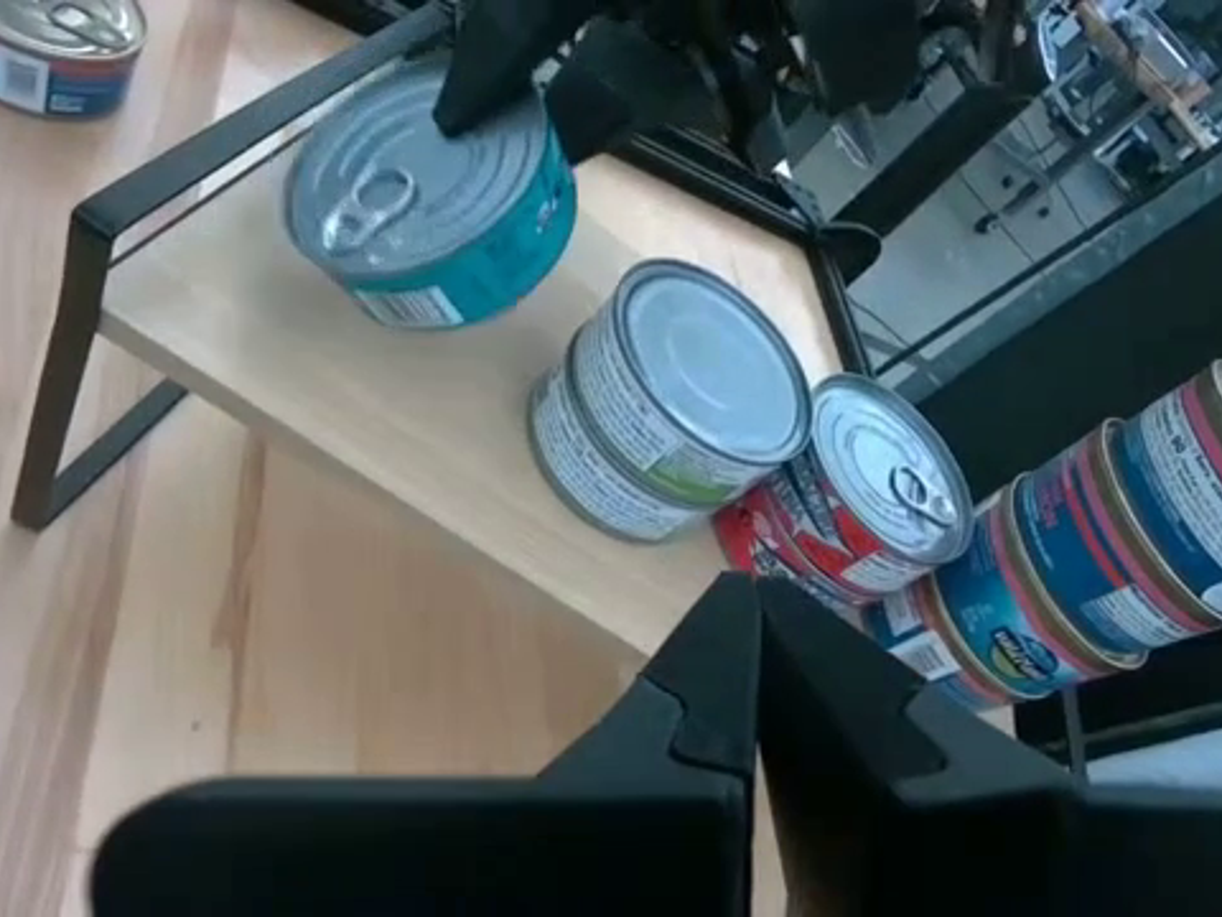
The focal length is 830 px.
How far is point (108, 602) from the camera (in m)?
0.320
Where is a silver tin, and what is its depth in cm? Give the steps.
Pixel: (693, 390)
Opposite edges: (608, 303), (772, 467)
Size in the image = sqrt((772 - 608)^2 + (467 - 303)^2) = 232 px
True size: about 7.5 cm
Distance = focal length * true size / size in the image = 830 * 7.5 / 232 = 26.8 cm
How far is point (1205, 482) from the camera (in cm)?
26.4
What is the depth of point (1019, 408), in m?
1.533
